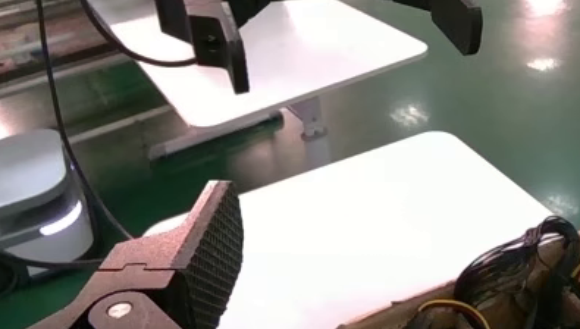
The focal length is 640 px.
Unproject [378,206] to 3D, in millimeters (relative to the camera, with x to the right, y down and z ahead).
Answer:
(140, 65, 996)

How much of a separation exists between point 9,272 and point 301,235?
1.161 m

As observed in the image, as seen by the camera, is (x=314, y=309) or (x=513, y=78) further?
(x=513, y=78)

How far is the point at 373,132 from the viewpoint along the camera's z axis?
2.336 m

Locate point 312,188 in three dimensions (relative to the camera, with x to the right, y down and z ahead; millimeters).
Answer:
(40, 40, 1066)

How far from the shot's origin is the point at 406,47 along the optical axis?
149.1 cm

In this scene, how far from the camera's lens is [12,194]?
173.1 centimetres

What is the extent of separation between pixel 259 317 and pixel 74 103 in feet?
7.043

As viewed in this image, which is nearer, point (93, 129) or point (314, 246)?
point (314, 246)

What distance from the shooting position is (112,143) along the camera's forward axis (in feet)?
8.275

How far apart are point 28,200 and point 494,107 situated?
1.589 metres

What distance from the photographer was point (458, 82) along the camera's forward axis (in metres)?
2.575

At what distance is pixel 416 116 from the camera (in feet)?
7.842

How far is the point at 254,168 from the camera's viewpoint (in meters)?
2.248

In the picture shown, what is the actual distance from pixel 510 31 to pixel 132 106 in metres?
1.735

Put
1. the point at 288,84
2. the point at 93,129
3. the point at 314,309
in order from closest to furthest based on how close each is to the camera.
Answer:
1. the point at 314,309
2. the point at 288,84
3. the point at 93,129

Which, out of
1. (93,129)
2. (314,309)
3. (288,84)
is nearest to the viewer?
(314,309)

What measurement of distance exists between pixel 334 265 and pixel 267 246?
113mm

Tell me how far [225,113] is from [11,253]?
0.816 m

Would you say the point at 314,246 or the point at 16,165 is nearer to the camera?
the point at 314,246

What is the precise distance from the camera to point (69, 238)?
185.4 cm

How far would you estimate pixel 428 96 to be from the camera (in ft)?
8.244

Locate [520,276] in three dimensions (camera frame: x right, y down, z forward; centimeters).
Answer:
(18.2, 8.9, 48.4)
